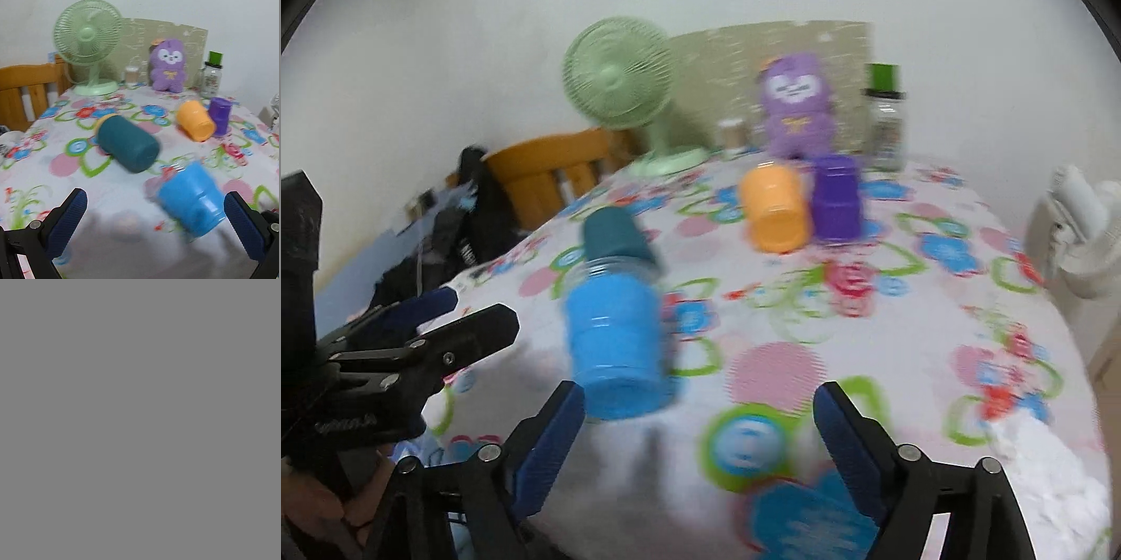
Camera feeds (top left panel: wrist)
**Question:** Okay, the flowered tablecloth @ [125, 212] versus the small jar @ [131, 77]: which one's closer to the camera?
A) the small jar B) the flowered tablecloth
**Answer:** B)

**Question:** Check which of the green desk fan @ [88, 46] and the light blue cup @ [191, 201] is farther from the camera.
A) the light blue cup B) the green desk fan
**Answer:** B)

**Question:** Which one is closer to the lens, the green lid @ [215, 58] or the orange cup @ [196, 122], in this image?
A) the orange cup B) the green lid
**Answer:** A)

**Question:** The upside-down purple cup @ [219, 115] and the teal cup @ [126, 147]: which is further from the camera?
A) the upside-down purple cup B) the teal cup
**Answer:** A)

